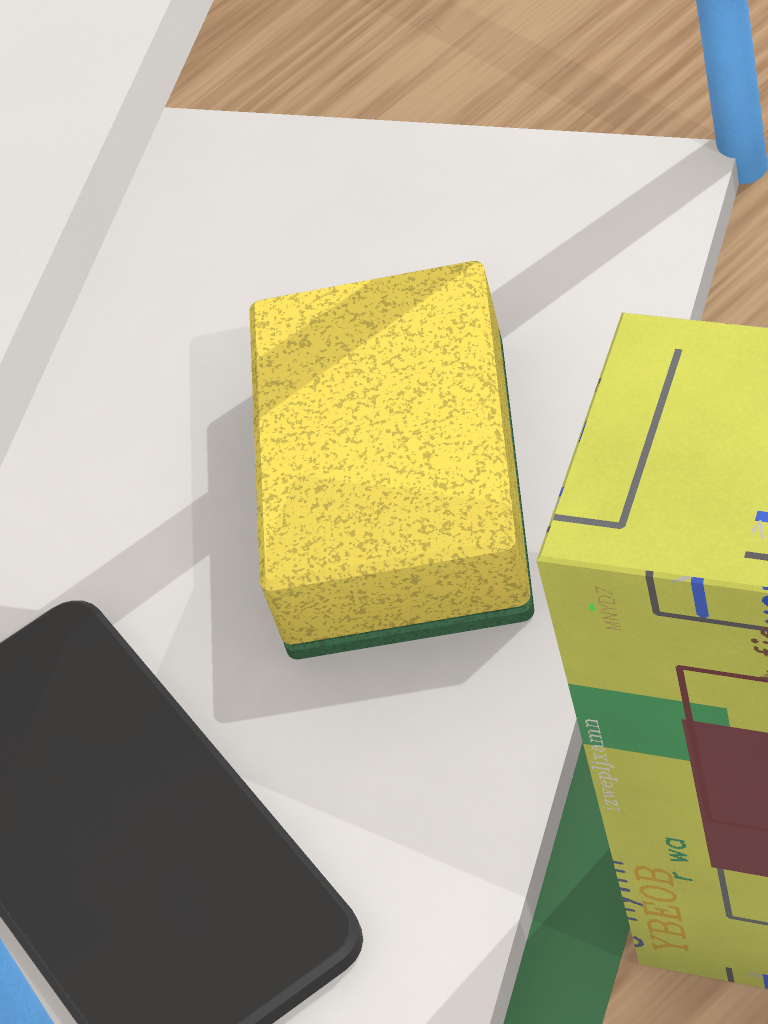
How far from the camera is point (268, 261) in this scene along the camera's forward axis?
80.5 centimetres

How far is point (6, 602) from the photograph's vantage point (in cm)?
74.3

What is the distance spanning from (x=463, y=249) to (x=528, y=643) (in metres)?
0.146

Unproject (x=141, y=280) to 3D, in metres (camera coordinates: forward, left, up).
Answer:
(0.810, 0.074, 0.070)

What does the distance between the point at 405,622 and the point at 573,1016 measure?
0.116 meters

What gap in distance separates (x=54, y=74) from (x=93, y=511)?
0.367 m

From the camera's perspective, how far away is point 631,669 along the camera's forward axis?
1.777 ft

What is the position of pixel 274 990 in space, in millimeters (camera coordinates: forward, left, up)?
(641, 26, -115)

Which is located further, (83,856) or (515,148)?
(515,148)

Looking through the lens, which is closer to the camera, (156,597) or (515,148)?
(156,597)

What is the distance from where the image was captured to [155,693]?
27.66 inches

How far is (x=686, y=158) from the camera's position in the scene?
796 mm

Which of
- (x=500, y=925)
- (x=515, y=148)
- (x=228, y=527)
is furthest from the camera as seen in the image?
(x=515, y=148)

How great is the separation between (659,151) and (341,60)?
0.125 metres

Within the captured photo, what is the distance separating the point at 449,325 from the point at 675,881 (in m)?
0.187

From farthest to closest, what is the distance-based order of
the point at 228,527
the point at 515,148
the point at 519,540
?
the point at 515,148 → the point at 228,527 → the point at 519,540

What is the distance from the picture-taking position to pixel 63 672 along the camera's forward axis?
713mm

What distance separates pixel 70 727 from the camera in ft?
2.300

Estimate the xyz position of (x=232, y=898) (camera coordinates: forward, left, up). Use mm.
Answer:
(659, 37, -95)

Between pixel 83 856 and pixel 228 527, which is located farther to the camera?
pixel 228 527

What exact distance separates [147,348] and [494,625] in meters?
0.155

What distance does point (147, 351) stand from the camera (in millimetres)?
791

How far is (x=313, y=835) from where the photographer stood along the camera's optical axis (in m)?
0.675
